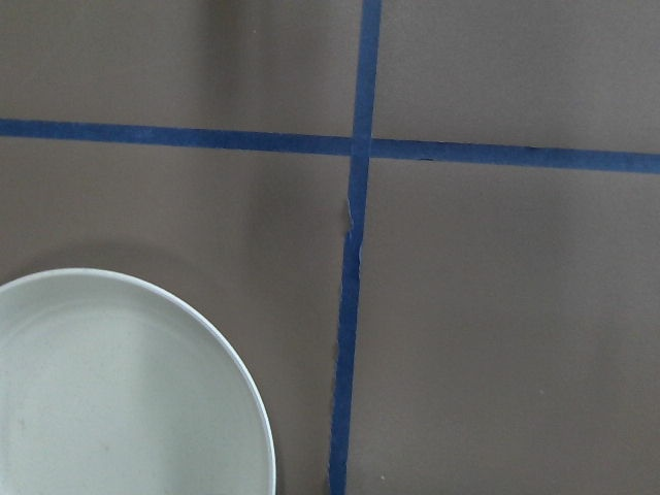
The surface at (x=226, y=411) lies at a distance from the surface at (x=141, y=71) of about 19 centimetres.
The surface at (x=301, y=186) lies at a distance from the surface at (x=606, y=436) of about 21 centimetres.
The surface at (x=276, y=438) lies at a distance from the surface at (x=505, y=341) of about 14 centimetres.
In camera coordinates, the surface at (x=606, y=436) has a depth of 25 centimetres.
